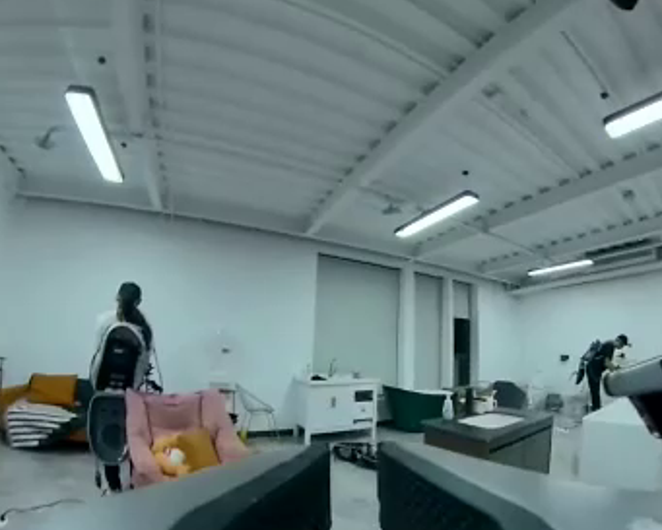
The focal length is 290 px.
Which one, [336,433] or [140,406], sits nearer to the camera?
[140,406]

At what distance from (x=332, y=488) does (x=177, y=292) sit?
279.3cm

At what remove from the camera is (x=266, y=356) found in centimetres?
362.4

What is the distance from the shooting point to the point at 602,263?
3.95 m

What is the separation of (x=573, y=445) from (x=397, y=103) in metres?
4.27

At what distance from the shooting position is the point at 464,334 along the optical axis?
497.4 cm

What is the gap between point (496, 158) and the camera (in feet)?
8.08

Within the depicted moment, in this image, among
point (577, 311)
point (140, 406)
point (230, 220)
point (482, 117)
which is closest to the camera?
point (140, 406)

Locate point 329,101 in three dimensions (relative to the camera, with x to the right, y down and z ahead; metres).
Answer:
(-0.030, -1.220, 2.093)

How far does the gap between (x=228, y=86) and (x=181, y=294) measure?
2.42 m

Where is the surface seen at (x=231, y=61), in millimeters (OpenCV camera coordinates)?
(-663, -1356, 1753)

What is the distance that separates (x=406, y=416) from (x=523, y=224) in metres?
3.23

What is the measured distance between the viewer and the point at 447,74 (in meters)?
1.70

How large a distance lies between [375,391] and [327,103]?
131.41 inches

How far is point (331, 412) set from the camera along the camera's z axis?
3.29 metres

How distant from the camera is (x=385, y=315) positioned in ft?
15.52

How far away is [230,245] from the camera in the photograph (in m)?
3.83

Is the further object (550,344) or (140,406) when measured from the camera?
(550,344)

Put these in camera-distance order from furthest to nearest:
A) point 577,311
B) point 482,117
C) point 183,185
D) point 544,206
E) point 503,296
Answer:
point 503,296
point 577,311
point 183,185
point 544,206
point 482,117

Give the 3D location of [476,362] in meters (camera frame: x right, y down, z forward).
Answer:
(2.731, 1.782, 4.854)

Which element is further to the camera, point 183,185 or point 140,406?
point 183,185

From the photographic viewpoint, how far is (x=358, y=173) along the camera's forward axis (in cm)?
278.1

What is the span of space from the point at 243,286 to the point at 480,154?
3.10 metres
